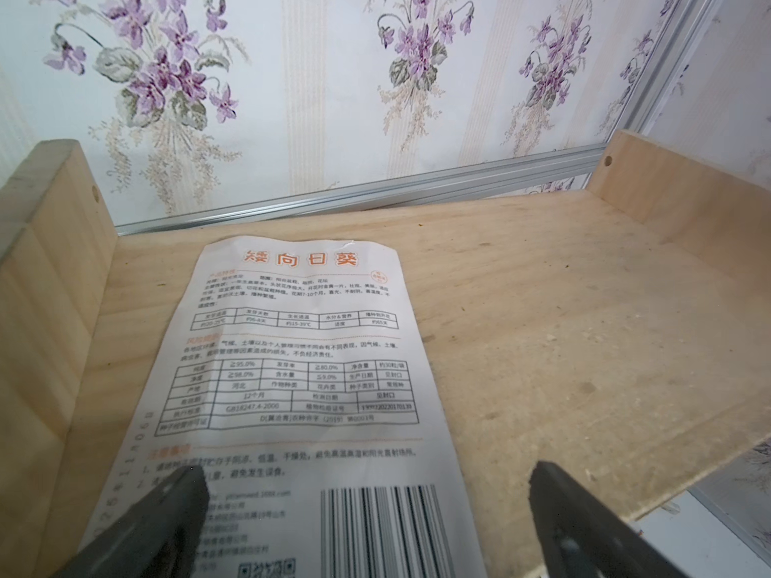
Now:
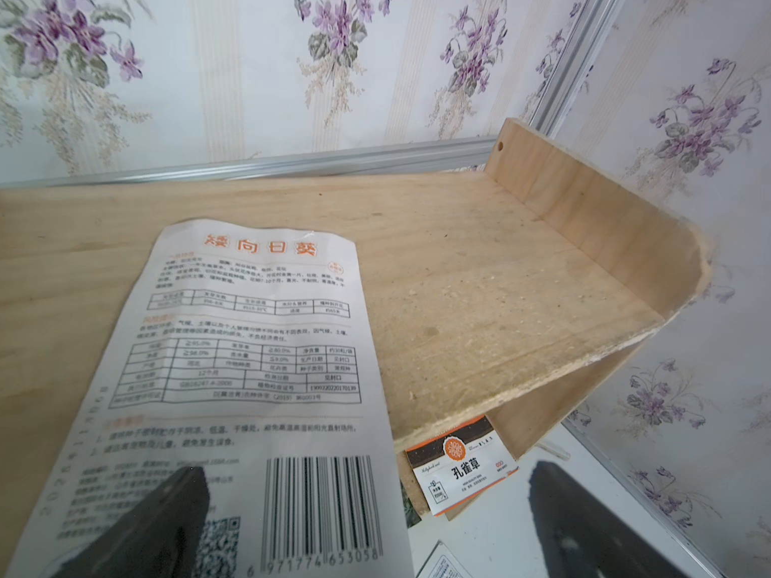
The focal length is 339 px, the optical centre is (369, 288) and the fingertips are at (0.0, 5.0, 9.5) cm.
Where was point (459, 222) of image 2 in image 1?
[577, 250]
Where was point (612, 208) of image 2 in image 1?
out of view
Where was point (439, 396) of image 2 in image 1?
[623, 478]
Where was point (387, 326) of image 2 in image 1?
[533, 381]
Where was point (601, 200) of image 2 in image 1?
[763, 216]
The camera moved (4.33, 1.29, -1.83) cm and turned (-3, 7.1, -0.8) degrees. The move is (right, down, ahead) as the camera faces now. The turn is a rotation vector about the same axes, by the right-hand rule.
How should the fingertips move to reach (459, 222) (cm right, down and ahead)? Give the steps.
In image 1: (577, 250)
Lens distortion: small
With the camera's turn undone = (577, 250) rotated by (3, -7.1, 0.8) degrees = (525, 237)
Parallax in x = 525 - 459 = 66 px
Pixels from centre = 525 - 369 = 156 px
Depth = (focal length * move right - pixels from centre * move ahead) / parallax = (339 * 4.33 - 156 * (-1.83)) / 66 = (1467.87 - (-285.48)) / 66 = 1753.35 / 66 = 26.6 cm
Right of the camera ~ 7.1 cm
Down from the camera ~ -4.9 cm
From the fingertips = (right, down, depth) - fingertips = (7.1, -4.9, 26.6) - (0.0, 5.0, 9.5) = (7.1, -9.9, 17.1) cm
Between the fingers? no
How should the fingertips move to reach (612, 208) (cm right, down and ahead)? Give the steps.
In image 1: out of view, so can't triangulate
Depth ~ 25.2 cm
Right of the camera ~ 18.1 cm
Down from the camera ~ -5.6 cm
From the fingertips = (right, down, depth) - fingertips = (18.1, -5.6, 25.2) - (0.0, 5.0, 9.5) = (18.1, -10.6, 15.7) cm
Between the fingers? no
